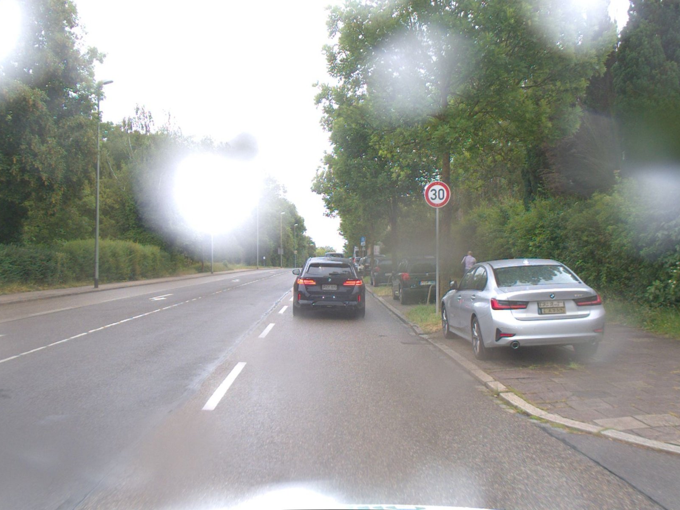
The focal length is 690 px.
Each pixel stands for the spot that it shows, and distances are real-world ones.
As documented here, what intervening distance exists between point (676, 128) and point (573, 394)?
1260 centimetres

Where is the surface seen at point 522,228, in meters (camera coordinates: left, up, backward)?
(-6.16, 0.84, -23.20)

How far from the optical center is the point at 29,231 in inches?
1430

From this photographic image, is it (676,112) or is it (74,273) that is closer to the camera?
(676,112)

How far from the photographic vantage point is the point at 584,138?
19.7 metres

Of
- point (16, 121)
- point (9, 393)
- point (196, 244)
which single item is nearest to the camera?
point (9, 393)

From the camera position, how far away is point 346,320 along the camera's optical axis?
16848 millimetres

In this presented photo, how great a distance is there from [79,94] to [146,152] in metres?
25.2

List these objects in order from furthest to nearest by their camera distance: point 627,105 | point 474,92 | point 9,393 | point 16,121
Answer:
point 16,121 > point 627,105 > point 474,92 > point 9,393

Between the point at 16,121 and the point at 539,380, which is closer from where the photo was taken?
the point at 539,380

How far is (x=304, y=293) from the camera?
1679 centimetres

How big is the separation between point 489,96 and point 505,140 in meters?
4.20

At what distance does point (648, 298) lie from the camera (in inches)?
589

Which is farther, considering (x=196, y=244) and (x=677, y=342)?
(x=196, y=244)

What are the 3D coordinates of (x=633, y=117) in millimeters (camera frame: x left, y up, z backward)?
(-7885, 3517, -18486)

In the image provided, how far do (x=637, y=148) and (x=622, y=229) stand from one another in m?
4.94

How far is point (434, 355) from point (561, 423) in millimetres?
4443

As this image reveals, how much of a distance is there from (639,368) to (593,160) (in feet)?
38.0

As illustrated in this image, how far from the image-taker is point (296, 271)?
55.2ft

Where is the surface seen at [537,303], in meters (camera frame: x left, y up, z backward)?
(-2.75, -0.64, -9.54)

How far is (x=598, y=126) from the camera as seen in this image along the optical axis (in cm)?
2076

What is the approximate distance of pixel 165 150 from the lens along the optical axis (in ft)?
179

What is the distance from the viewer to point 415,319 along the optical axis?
16.7 m
